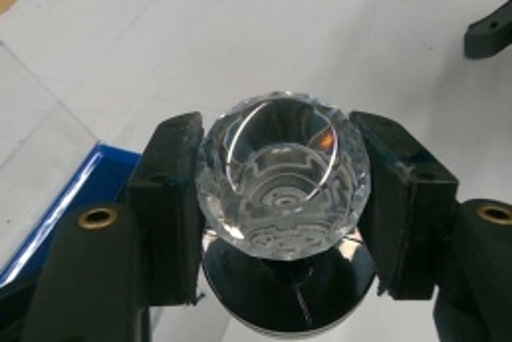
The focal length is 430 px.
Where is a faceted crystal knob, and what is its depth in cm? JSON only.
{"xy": [284, 170], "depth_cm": 9.1}
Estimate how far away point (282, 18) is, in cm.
37.8
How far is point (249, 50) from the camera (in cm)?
35.7
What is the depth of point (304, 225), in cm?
8.7
